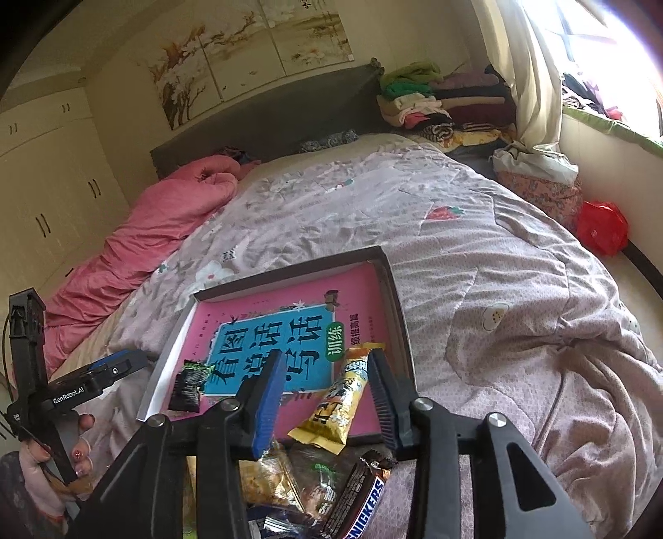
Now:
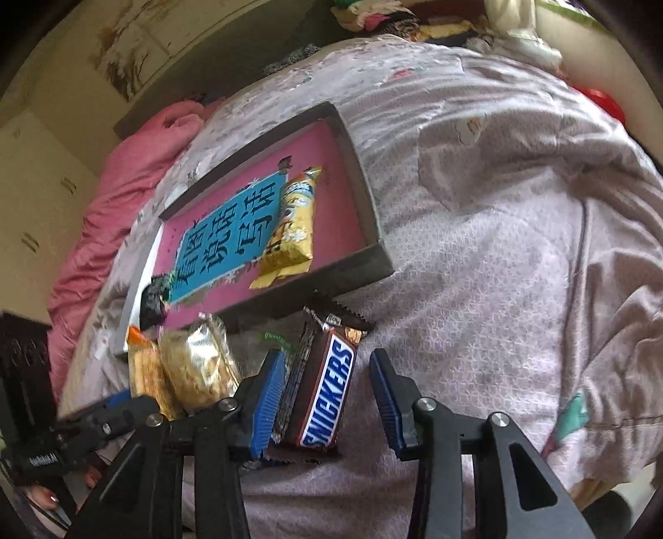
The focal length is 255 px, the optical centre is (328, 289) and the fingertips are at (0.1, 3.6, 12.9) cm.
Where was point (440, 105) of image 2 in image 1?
[473, 275]
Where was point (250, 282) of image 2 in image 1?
[293, 424]
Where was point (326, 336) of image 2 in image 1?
[373, 477]
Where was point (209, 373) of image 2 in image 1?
[274, 485]
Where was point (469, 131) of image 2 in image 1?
[492, 320]
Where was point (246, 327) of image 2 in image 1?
[297, 448]
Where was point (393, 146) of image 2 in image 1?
[432, 323]
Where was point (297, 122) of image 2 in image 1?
[347, 258]
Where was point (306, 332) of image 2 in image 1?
[356, 471]
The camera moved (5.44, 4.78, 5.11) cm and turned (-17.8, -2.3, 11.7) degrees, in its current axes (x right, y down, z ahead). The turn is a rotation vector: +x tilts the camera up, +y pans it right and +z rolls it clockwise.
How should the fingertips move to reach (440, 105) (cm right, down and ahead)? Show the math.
Match in image 1: (473, 275)
Lens distortion: too large to triangulate
Depth ≈ 17.6 cm
Right of the camera ≈ 10.5 cm
Down from the camera ≈ -17.3 cm
From the fingertips = (right, down, depth) − fingertips = (10.5, -17.3, 17.6) − (0.1, 3.6, 12.9) = (10.4, -20.9, 4.7) cm
Between the fingers? no
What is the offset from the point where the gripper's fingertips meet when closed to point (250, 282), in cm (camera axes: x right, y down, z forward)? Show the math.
Match in image 1: (293, 424)
Lens distortion: large, but it mostly cancels out here
Without the rotation = (293, 424) rotated by (17.8, 2.3, -11.7) degrees = (324, 337)
Parallax in x = 324 − 250 = 74 px
Pixels from centre = 324 − 328 = -4 px
Depth = (focal length × move right − pixels from centre × move ahead) / parallax = (255 × 5.44 − (-4) × 5.11) / 74 = (1387.2 − (-20.44)) / 74 = 1407.64 / 74 = 19.0 cm
Right of the camera ≈ -6.0 cm
Down from the camera ≈ -0.6 cm
From the fingertips = (right, down, depth) − fingertips = (-6.0, -0.6, 19.0) − (0.1, 3.6, 12.9) = (-6.1, -4.2, 6.1) cm
Between the fingers? no
